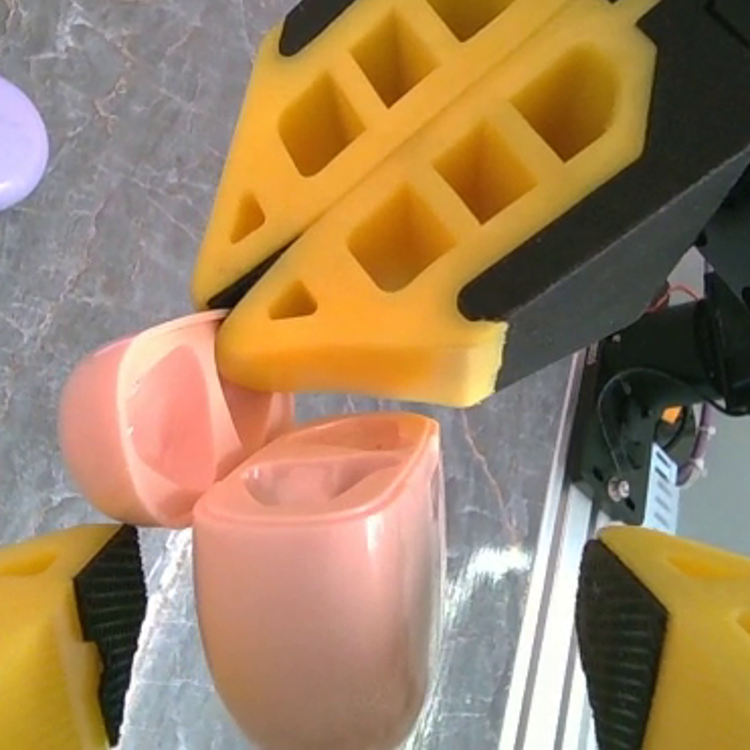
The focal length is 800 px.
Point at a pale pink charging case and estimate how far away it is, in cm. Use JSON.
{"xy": [316, 518], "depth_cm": 7.1}
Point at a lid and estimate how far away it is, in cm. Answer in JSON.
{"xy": [154, 425], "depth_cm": 8.3}
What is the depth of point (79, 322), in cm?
28.0
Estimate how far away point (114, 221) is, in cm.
30.0
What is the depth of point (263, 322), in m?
0.096
